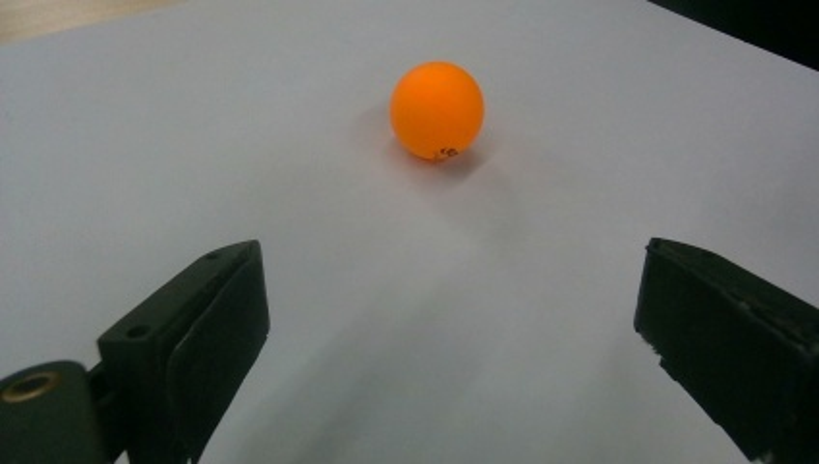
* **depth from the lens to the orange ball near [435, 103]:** 16 centimetres
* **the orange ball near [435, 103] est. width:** 4 centimetres
